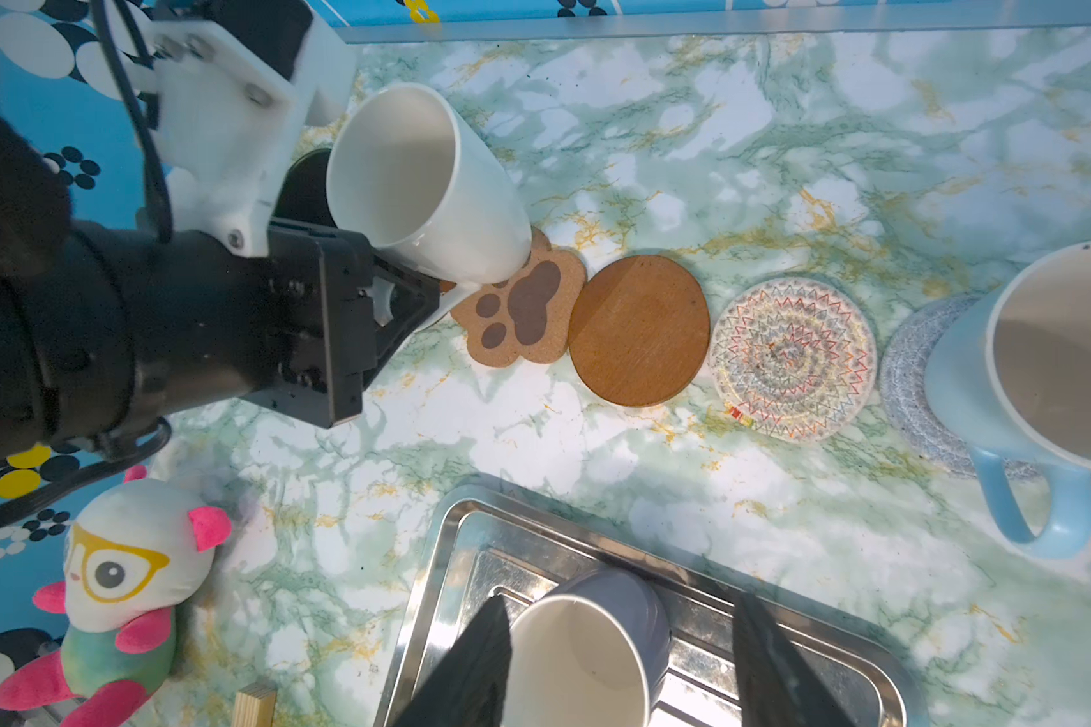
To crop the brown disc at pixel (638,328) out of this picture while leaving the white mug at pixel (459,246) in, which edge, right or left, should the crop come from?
right
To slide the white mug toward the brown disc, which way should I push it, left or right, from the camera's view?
right
